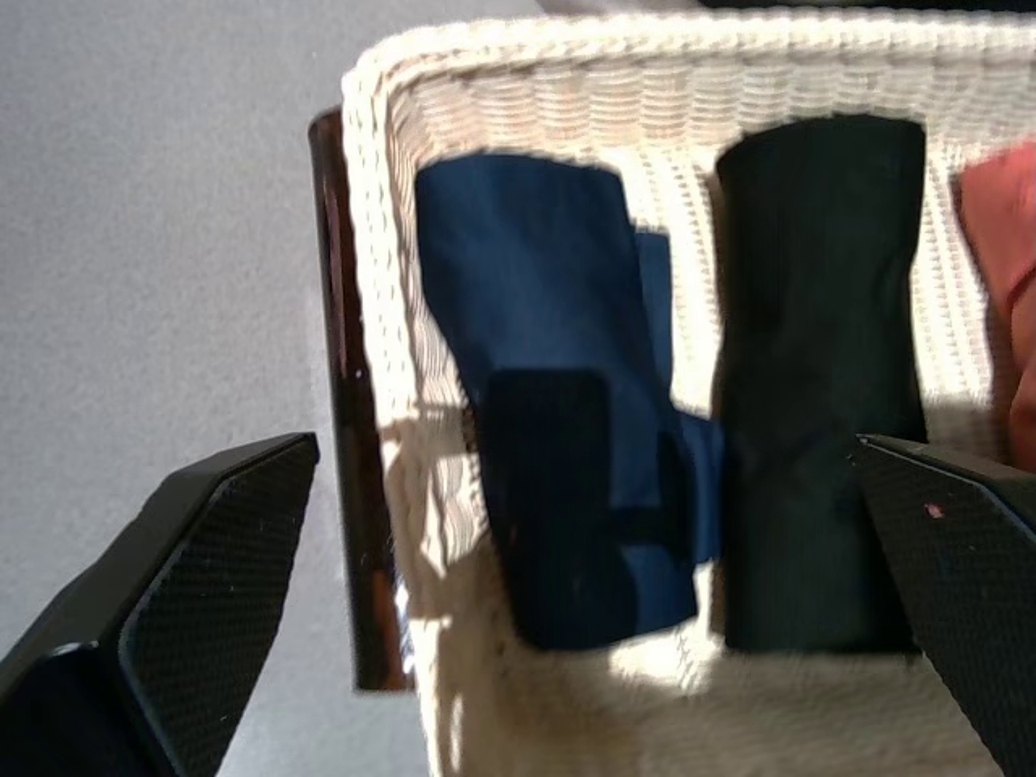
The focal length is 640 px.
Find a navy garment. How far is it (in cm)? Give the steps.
Pixel: (551, 421)
Edge pixels: (515, 155), (646, 633)
Apparent size = √((646 − 515)² + (633 − 155)²) = 496 px
Real size ≈ 20.2 cm
Depth = focal length × real size ÷ apparent size = 640 × 20.2 ÷ 496 = 26.1 cm
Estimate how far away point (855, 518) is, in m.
0.265
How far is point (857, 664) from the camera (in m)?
0.300
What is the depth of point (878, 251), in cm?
28.3
